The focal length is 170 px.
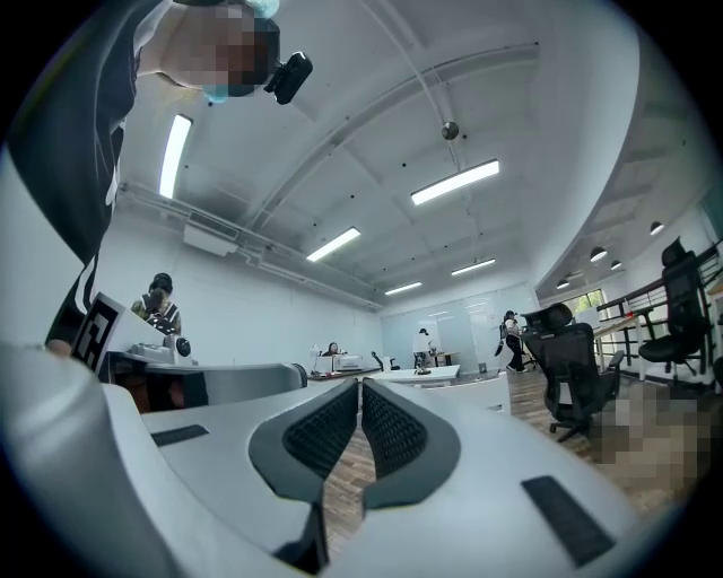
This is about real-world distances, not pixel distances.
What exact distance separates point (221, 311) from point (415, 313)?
5513 millimetres

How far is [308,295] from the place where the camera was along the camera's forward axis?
4.457 metres

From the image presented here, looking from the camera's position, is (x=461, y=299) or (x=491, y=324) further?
(x=461, y=299)

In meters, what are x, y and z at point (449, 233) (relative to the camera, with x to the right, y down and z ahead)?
(2.273, -1.549, 4.006)

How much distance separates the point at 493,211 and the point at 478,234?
902 mm

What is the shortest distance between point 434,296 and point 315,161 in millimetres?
5154

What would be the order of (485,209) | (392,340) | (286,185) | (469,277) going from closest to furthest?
(286,185) < (485,209) < (469,277) < (392,340)

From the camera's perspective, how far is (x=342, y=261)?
4932 mm

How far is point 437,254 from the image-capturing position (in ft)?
16.046

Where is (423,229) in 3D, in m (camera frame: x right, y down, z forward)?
(1.493, -1.530, 3.860)

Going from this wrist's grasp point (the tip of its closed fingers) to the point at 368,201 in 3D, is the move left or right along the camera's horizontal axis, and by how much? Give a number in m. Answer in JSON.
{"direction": "right", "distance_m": 0.144}

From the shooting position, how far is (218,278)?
2.796 metres

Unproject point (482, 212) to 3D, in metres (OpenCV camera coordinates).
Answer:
(2.833, -1.867, 3.262)

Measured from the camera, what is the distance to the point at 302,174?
2091 millimetres

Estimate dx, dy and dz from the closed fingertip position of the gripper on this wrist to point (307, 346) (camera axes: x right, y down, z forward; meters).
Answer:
(-1.320, 1.270, 3.884)

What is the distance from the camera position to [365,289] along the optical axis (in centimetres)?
610.5

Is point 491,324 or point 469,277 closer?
point 491,324

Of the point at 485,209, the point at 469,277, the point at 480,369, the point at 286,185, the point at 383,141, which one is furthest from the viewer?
the point at 469,277

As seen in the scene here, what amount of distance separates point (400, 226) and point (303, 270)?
8.755ft

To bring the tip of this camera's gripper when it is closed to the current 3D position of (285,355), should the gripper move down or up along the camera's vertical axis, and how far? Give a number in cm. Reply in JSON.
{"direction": "down", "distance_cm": 134.6}

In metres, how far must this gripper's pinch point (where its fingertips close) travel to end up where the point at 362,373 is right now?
2.363

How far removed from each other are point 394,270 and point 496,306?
347.9 cm

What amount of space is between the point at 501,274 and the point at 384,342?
15.119 feet

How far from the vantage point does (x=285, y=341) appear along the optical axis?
11.766ft

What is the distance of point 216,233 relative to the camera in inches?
85.75

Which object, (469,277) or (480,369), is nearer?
(480,369)

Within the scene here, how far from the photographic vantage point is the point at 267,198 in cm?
237.6
